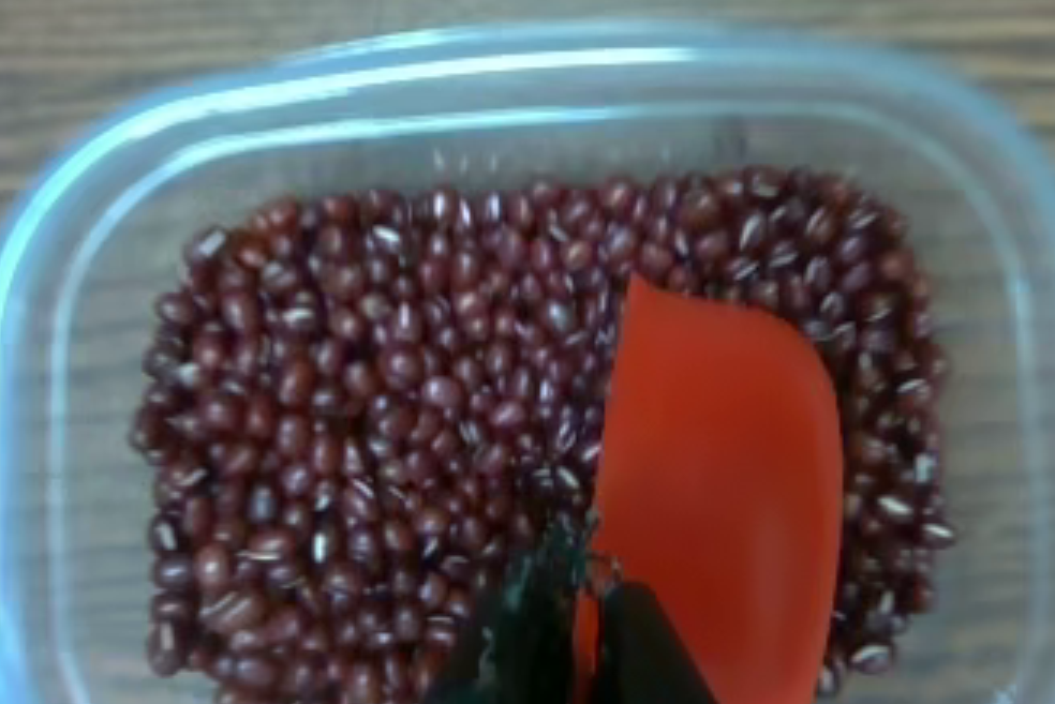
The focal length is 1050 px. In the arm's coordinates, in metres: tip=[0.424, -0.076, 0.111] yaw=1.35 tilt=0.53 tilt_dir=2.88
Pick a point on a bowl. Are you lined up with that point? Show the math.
Bowl: at (471, 107)
Going straight down, the gripper lands at: (585, 504)
Offset right in the image ≈ -0.018 m
Offset up in the image ≈ 0.062 m
Image right, in the arm's axes = (cos(yaw), sin(yaw)) = (cos(1.35), sin(1.35)) = (0.219, 0.976)
Image up, in the arm's axes = (-sin(yaw), cos(yaw)) = (-0.976, 0.219)
Move = offset right × image right + offset up × image up = -0.018 × (0.219, 0.976) + 0.062 × (-0.976, 0.219) = (-0.064, -0.004) m
Goal = tip + move = (0.424, -0.076) + (-0.064, -0.004) = (0.360, -0.080) m
Distance to move = √((-0.064)² + (-0.004)²) = 0.064 m
Lined up (within 0.02 m)? 0.064 ≥ 0.02, so no
